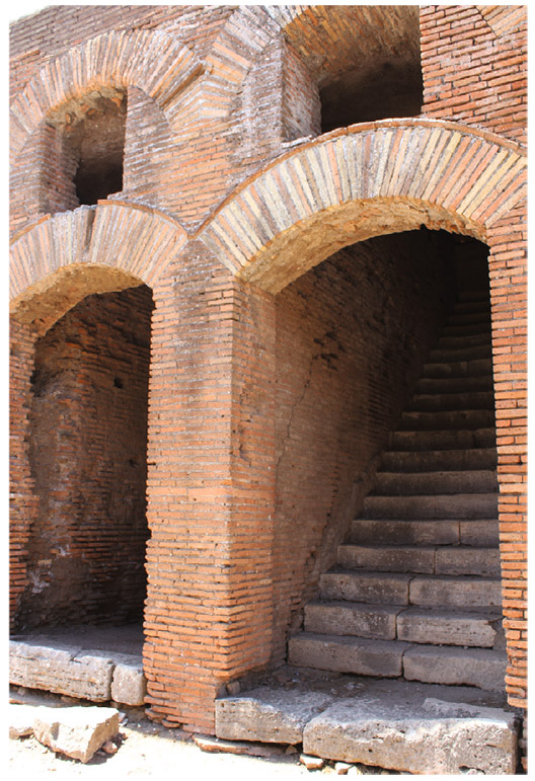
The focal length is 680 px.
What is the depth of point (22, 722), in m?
5.219
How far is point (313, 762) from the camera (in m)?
4.430
